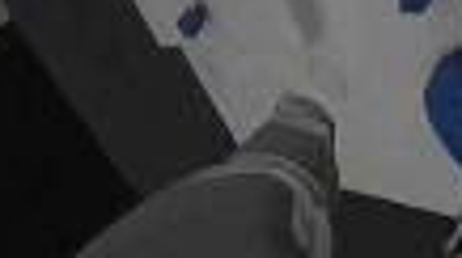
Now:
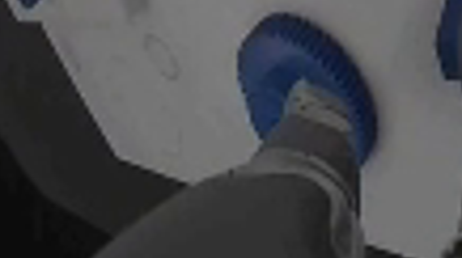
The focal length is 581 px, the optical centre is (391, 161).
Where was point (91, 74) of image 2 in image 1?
[237, 95]
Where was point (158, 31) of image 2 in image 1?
[331, 59]
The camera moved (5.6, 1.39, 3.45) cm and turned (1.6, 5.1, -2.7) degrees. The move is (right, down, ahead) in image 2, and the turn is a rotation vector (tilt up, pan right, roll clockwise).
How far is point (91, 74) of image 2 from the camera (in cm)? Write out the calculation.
In image 1: (237, 95)
Lens distortion: too large to triangulate
Depth by eye ≈ 34.5 cm
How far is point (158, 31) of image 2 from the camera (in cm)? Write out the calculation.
In image 1: (331, 59)
Lens distortion: too large to triangulate
Depth by eye ≈ 26.5 cm
